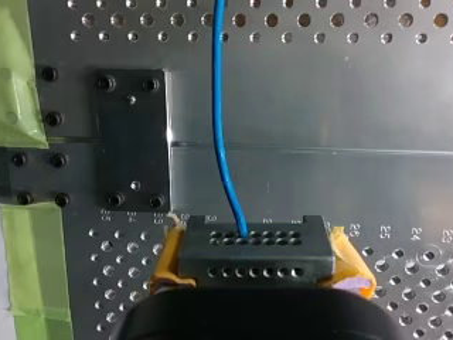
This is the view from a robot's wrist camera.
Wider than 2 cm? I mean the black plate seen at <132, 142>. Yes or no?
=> Yes.
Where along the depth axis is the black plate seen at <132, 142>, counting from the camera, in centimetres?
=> 29.4
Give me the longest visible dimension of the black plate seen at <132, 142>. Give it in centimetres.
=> 9.7
